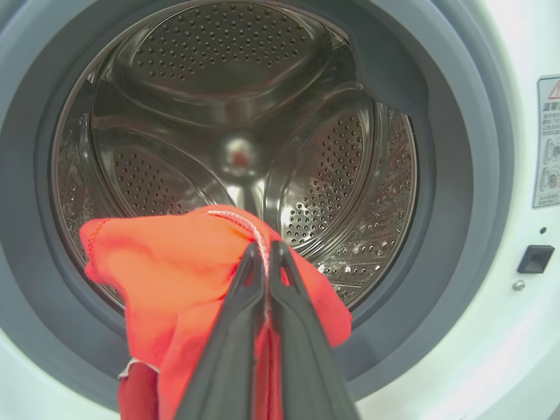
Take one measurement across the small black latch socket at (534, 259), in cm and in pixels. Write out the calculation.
Physical size ~ 1.9 cm
Edge pixels: (528, 273), (542, 245)
Apparent size = sqrt((542 - 528)**2 + (273 - 245)**2) = 31 px
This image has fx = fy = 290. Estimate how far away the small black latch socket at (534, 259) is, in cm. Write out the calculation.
Depth = focal length * physical size / apparent size = 290 * 1.9 / 31 = 17.8 cm
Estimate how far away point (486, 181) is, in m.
0.157
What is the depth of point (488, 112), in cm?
13.9
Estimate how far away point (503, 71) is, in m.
0.126
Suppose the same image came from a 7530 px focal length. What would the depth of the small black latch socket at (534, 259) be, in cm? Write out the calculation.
Depth = focal length * physical size / apparent size = 7530 * 1.9 / 31 = 461.5 cm
